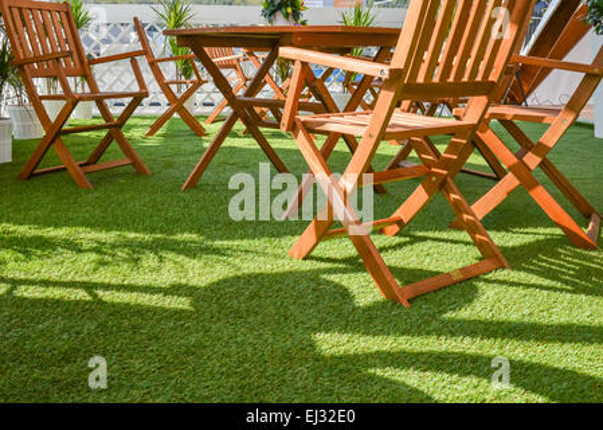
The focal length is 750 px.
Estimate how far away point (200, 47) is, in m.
3.40
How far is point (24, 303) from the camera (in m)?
2.49
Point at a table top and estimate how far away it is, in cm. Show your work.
Location: (288, 36)
Edge pixels: (164, 31), (398, 36)
Span in the image = √((398 - 164)² + (36 - 31)²) = 234 px
Actual span ≈ 95.3 cm
Distance from the camera = focal length × actual span / span in the image = 750 × 95.3 / 234 = 305.4 cm
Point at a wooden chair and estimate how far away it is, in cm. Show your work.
Location: (541, 151)
Edge pixels: (544, 59), (563, 231)
Span in the image = √((563 - 544)² + (231 - 59)²) = 173 px
Actual span ≈ 70.9 cm
Distance from the camera = focal length × actual span / span in the image = 750 × 70.9 / 173 = 307.4 cm
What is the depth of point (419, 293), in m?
2.61
